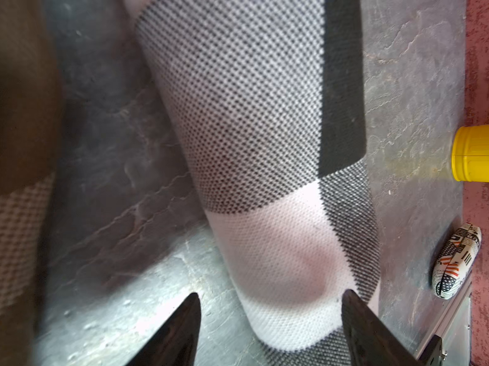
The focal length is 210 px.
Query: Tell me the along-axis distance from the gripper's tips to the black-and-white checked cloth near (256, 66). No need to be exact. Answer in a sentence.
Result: The remaining forward travel before the fingers are even with the black-and-white checked cloth near (256, 66) is 0.02 metres.
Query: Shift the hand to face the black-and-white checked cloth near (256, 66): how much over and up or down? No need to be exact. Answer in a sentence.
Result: The horizontal and vertical correction to target the black-and-white checked cloth near (256, 66) is 0.01 metres to the left and 0.09 metres up.
